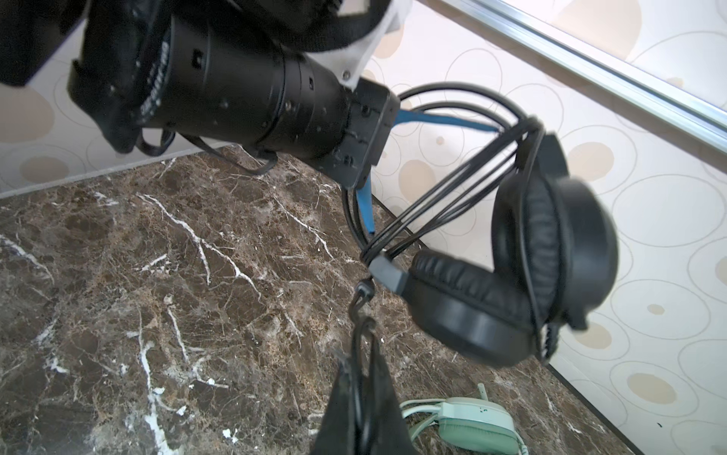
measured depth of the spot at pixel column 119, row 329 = 0.353 m
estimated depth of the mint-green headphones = 0.333 m
